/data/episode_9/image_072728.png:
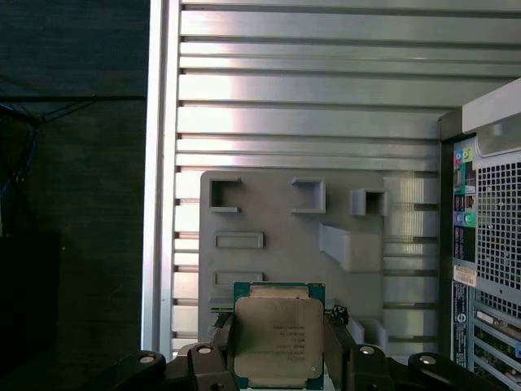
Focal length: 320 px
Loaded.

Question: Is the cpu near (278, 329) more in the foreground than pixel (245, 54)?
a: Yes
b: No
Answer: a: Yes

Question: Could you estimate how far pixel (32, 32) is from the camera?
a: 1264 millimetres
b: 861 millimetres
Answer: a: 1264 millimetres

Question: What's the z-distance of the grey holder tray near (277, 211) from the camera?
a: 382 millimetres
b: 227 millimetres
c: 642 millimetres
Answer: a: 382 millimetres

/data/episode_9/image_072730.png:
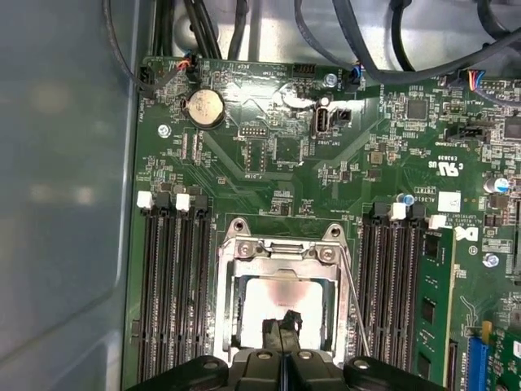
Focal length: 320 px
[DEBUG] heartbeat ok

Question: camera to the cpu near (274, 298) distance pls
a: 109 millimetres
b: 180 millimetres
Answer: b: 180 millimetres

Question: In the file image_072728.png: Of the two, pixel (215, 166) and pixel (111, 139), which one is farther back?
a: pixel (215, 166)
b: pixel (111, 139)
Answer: b: pixel (111, 139)

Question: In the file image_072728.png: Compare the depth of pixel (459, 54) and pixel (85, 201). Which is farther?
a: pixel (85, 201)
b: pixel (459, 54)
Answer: a: pixel (85, 201)

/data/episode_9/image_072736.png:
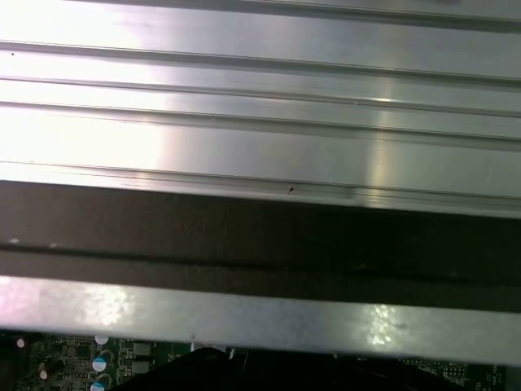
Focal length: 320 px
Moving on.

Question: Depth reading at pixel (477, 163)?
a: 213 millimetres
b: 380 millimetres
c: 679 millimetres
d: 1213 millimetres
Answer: a: 213 millimetres

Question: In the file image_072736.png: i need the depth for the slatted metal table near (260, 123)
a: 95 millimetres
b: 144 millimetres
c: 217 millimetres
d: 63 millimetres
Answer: c: 217 millimetres

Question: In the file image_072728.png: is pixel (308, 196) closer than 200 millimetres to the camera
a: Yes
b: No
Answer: b: No

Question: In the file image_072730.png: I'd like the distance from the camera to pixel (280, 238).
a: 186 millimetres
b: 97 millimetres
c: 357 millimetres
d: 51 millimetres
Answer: a: 186 millimetres

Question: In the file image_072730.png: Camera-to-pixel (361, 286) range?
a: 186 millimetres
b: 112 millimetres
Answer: a: 186 millimetres

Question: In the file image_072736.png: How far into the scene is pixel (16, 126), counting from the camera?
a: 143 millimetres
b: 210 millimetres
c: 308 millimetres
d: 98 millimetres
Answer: b: 210 millimetres

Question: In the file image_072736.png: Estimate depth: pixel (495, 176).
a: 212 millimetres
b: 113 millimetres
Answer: a: 212 millimetres

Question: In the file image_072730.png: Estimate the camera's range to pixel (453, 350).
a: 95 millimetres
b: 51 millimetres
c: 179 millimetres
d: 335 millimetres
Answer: c: 179 millimetres

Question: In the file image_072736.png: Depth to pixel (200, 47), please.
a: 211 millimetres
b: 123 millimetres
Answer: a: 211 millimetres

